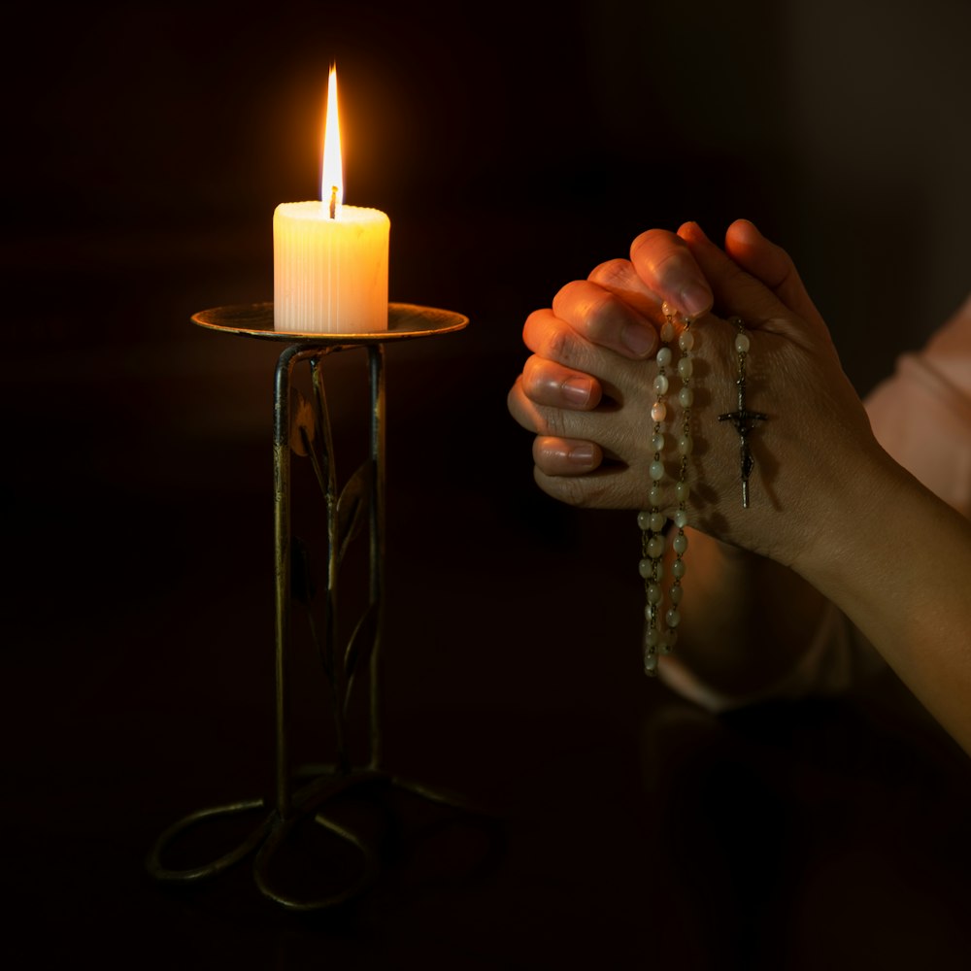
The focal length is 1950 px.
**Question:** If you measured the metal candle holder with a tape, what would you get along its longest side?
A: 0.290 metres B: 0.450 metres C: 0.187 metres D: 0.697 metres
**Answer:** C

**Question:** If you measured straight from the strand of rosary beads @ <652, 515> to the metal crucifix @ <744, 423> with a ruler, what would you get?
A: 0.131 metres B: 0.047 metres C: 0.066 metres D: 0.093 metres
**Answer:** B

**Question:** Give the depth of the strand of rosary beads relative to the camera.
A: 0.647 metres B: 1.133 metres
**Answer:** A

